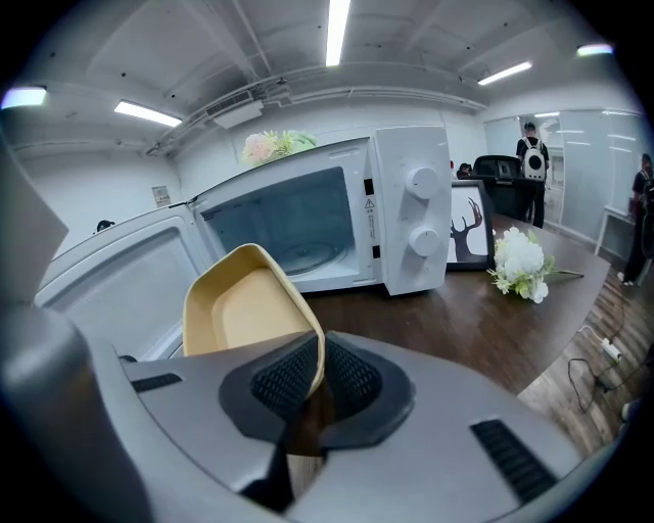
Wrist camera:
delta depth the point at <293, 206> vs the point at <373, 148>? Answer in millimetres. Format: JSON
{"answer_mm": 324}

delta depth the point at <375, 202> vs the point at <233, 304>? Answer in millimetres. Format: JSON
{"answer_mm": 56}

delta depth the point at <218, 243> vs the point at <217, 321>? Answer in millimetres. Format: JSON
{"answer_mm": 143}

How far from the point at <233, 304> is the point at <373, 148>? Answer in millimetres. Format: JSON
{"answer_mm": 261}

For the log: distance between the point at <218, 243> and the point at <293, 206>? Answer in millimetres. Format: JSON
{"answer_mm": 274}

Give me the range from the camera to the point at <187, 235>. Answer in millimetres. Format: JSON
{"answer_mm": 231}

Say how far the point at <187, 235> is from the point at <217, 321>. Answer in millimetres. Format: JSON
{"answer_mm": 192}

